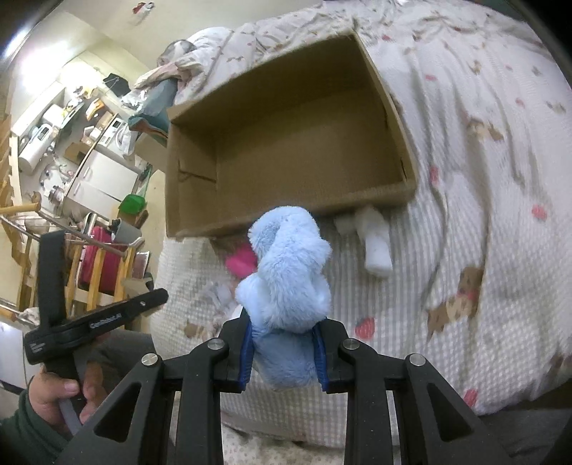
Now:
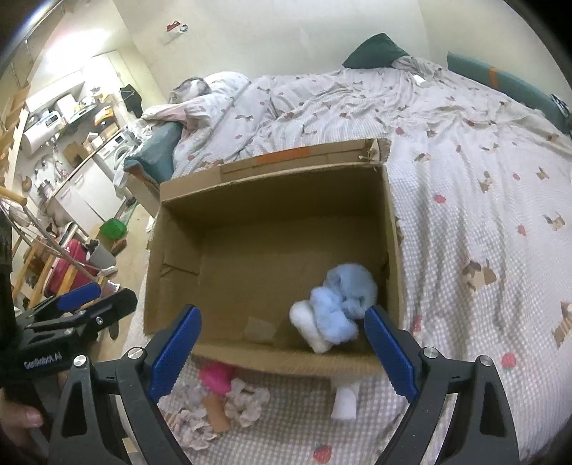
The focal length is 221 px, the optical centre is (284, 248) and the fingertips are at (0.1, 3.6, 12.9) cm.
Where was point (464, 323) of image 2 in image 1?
[480, 166]
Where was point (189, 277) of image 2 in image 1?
[208, 184]
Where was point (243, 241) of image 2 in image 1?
[253, 138]
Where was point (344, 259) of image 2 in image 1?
[348, 126]
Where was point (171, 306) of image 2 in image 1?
[192, 207]
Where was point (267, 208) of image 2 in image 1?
[268, 99]
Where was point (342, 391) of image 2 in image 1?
[371, 239]
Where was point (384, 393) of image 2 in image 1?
[417, 239]
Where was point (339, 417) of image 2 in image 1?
[374, 267]
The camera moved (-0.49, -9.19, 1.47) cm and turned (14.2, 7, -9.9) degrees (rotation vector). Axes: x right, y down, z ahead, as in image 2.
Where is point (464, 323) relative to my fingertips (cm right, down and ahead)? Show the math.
Match in image 1: (480, 166)
Lens distortion: too large to triangulate
Depth by eye ≈ 17.5 cm
Right of the camera ≈ 20.2 cm
Down from the camera ≈ 8.5 cm
From the fingertips = (right, down, depth) - fingertips = (20.2, 8.5, 17.5) - (0.1, 3.6, 12.9) = (20.1, 4.9, 4.6) cm
If I closed now, would that point be between the fingertips? no
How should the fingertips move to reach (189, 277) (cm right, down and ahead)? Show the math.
Match in image 1: (208, 184)
Lens distortion: too large to triangulate
Depth by eye ≈ 32.0 cm
Right of the camera ≈ -14.8 cm
Down from the camera ≈ 4.6 cm
From the fingertips = (right, down, depth) - fingertips = (-14.8, 4.6, 32.0) - (0.1, 3.6, 12.9) = (-14.9, 1.0, 19.1) cm
If I closed now, would that point be between the fingertips? no
